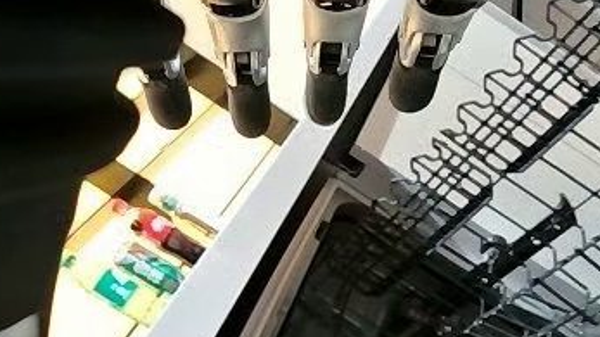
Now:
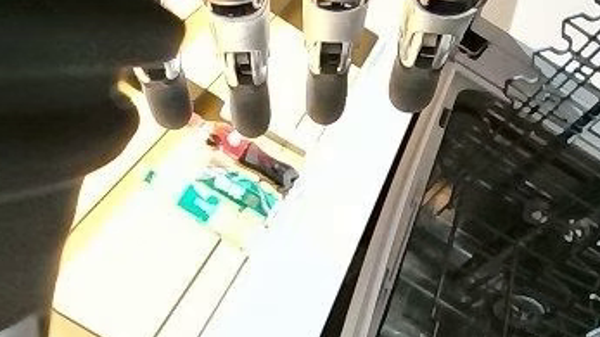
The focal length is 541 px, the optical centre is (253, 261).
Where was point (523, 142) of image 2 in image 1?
[392, 251]
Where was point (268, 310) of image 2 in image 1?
out of view
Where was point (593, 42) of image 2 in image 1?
[438, 175]
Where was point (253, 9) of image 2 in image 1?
on the gripper
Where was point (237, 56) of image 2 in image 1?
on the gripper
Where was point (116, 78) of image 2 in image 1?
on the gripper
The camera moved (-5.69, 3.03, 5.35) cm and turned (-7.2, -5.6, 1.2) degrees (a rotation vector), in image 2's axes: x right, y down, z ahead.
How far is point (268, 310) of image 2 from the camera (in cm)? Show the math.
In image 1: out of view, so can't triangulate
Depth ≈ 25.4 cm
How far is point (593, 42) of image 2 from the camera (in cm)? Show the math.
In image 1: (438, 175)
Lens distortion: small
Corrected for the turn = (438, 175) rotated by (7.2, 5.6, -1.2) degrees = (503, 94)
Disparity in x = 503 - 593 = -90 px
Pixels from centre = 503 - 253 = 250 px
Depth = (focal length * move right - pixels from centre * move ahead) / disparity = (541 * (-5.69) - 250 * 5.35) / (-90) = (-3078.29 - 1337.5) / (-90) = -4415.79 / (-90) = 49.1 cm
